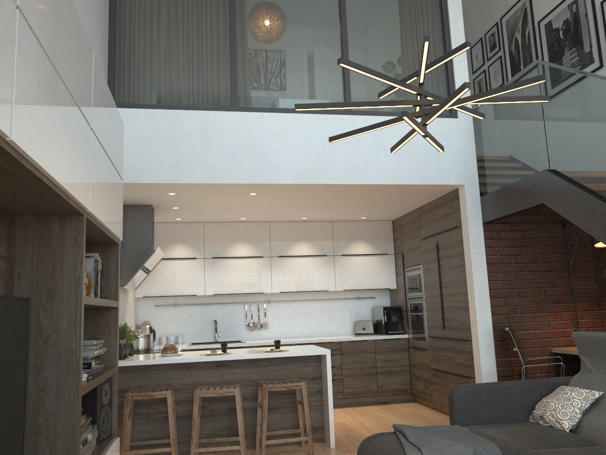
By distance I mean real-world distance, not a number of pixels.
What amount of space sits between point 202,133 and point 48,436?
323 cm

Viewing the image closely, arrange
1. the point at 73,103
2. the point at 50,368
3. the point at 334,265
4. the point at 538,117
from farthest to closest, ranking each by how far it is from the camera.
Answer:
the point at 334,265, the point at 538,117, the point at 50,368, the point at 73,103

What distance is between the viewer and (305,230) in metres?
7.07

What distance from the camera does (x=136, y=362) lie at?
4.46m

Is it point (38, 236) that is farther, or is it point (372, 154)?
point (372, 154)

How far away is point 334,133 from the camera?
513 centimetres

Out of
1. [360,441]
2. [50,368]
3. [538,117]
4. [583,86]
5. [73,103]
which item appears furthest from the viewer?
[360,441]

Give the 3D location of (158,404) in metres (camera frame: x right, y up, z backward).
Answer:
(-1.28, -1.56, -4.65)

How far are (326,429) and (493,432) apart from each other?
6.21 ft

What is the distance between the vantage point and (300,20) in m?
5.32

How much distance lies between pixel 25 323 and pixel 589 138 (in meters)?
3.82

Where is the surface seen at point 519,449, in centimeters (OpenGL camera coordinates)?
(122, -125, -295)

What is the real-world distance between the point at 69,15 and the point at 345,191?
3618 millimetres

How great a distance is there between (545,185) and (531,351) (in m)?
1.80

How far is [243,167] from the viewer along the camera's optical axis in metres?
4.91

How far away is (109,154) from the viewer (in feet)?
9.53

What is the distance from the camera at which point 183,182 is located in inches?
188

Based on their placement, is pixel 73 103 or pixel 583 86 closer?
pixel 73 103

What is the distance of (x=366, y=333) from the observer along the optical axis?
23.4 feet

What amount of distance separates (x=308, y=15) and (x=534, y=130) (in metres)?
2.48

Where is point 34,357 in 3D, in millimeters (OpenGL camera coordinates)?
(-1135, -549, -2220)

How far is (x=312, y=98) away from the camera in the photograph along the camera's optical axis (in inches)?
205
